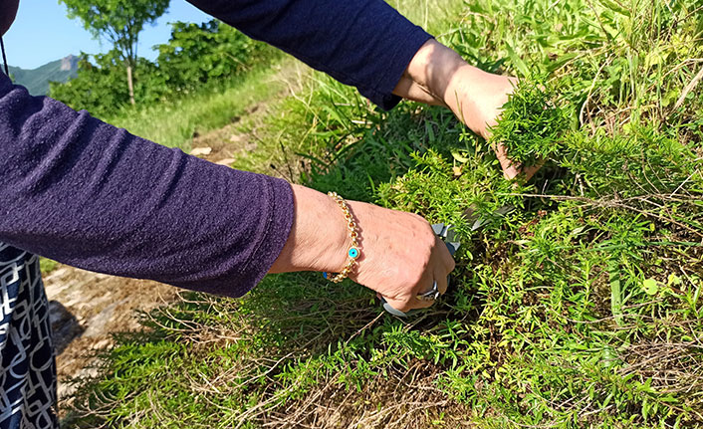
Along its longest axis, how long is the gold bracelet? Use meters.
Approx. 0.068 m.
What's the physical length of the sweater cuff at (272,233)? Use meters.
Approx. 0.096 m.
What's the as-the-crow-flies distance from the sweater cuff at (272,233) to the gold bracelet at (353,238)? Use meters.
Approx. 0.074 m.
